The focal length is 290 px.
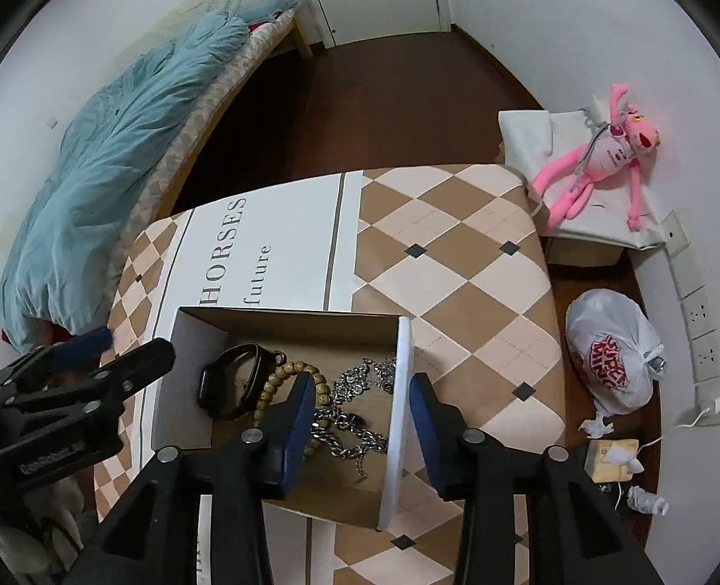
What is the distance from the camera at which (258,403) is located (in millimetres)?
215

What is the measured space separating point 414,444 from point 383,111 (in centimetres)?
123.1

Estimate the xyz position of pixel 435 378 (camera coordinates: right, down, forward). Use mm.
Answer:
(55, 62, 201)

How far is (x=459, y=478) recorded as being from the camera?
63mm

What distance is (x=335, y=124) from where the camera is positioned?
1.079m

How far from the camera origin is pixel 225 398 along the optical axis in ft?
0.740

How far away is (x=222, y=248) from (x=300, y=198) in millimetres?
105

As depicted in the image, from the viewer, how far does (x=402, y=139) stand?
0.955 metres

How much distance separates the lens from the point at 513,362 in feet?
0.625

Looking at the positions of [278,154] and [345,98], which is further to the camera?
[345,98]

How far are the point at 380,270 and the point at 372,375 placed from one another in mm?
88

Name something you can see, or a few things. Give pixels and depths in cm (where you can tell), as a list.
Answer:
- white plastic bag [614, 358]
- table [458, 269]: 23.0 cm
- pink plush toy [605, 160]

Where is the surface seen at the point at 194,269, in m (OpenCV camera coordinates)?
(-0.195, -0.029, 0.305)

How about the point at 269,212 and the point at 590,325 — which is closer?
the point at 269,212

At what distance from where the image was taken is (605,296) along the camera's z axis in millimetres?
476

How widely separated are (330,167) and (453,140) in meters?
0.454

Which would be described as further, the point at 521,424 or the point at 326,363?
the point at 326,363

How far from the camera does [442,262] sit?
23.6cm
